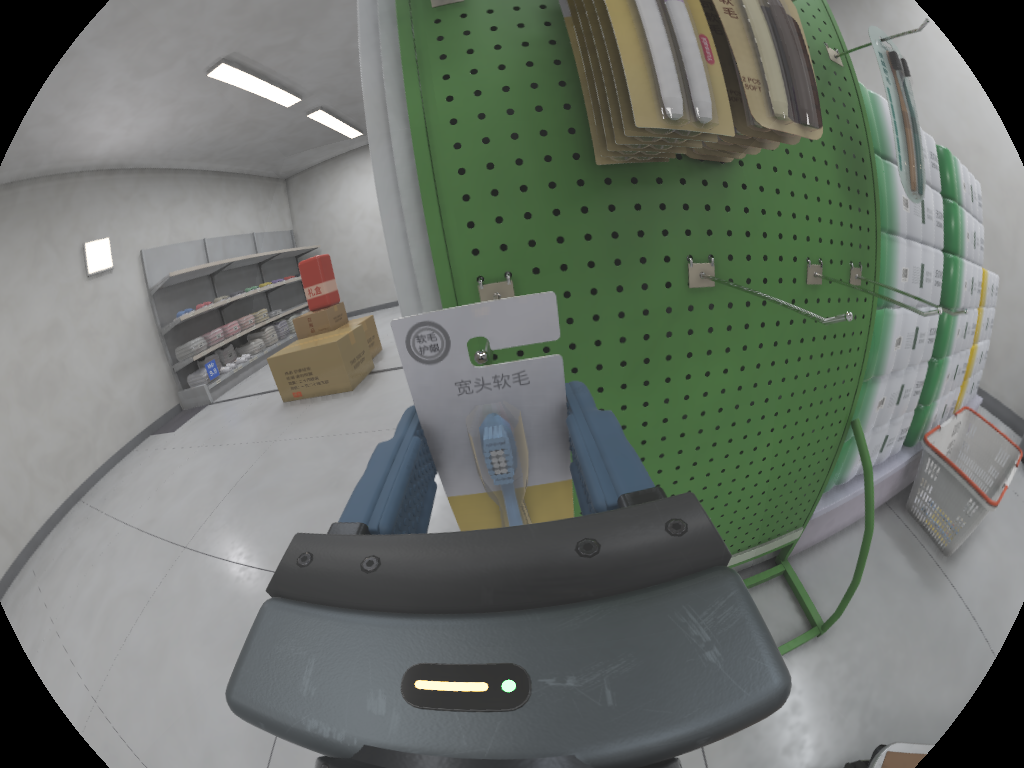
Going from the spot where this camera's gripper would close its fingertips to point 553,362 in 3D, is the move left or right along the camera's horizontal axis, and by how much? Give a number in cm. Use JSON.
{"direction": "right", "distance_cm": 2.2}

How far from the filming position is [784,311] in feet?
0.949

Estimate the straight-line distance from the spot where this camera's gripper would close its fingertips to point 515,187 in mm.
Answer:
210

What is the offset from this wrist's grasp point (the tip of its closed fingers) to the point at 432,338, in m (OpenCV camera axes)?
(-0.022, -0.033, -0.034)

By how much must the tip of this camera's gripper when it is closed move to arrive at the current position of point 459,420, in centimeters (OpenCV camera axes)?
(-1.5, -0.2, -1.9)

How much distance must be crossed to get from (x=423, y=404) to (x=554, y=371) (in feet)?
0.174

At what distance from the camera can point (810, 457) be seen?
0.380 meters

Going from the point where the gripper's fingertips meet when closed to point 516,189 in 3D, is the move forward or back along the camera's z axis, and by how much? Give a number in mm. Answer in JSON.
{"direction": "forward", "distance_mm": 101}

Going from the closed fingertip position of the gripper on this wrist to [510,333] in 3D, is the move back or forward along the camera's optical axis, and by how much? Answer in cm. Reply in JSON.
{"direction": "back", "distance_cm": 3.3}

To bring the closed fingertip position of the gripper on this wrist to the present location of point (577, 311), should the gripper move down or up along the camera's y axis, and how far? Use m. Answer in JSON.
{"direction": "up", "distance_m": 0.083}

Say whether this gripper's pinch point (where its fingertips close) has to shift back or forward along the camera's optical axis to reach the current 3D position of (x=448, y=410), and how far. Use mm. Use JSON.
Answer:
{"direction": "back", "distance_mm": 21}

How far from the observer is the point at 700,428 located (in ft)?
1.154

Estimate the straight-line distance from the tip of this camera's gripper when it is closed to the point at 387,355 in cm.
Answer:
258.9

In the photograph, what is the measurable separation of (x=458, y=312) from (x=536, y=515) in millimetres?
108

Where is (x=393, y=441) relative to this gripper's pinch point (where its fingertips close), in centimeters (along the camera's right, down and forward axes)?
(-3.8, 0.5, -3.3)

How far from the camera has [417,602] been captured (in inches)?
1.92

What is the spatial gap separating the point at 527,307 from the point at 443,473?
0.082 meters

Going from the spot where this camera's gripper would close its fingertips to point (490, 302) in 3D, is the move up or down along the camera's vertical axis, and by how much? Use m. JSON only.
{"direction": "up", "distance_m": 0.045}

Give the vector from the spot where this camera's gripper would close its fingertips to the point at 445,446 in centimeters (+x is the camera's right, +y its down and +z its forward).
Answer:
(-2.2, 1.0, -1.3)

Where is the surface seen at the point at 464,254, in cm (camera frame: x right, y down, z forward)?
(-4.2, -11.4, 27.8)
